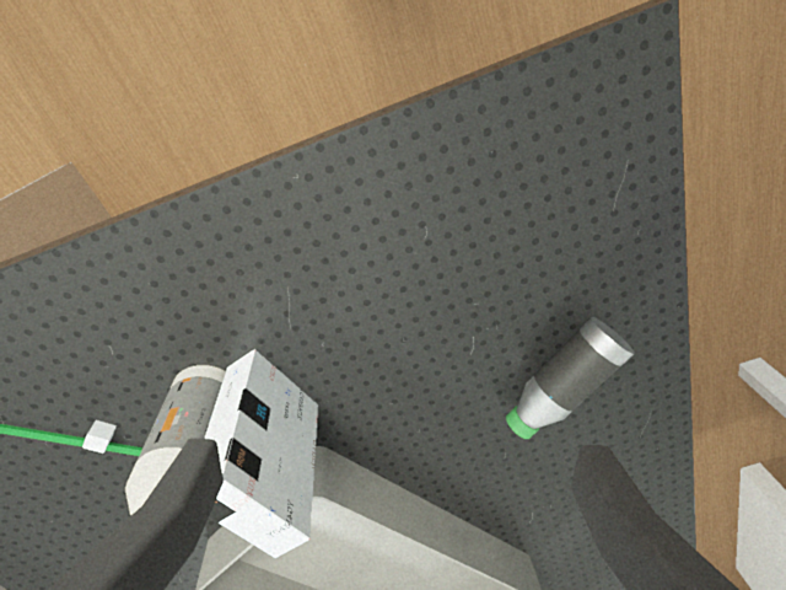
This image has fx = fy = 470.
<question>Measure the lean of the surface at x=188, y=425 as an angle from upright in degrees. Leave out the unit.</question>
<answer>0</answer>
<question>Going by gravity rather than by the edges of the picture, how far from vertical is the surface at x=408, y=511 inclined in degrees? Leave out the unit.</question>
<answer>0</answer>
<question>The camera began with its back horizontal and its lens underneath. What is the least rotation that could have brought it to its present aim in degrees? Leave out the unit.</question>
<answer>31</answer>
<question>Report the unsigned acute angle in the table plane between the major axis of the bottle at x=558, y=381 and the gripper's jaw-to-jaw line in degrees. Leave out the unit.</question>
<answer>57</answer>
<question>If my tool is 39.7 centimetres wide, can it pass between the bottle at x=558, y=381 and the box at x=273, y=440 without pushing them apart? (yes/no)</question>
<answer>no</answer>
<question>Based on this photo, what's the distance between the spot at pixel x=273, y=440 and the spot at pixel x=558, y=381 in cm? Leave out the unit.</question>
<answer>25.0</answer>
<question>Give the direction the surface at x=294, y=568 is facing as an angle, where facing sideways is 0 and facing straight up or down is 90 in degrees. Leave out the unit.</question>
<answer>90</answer>
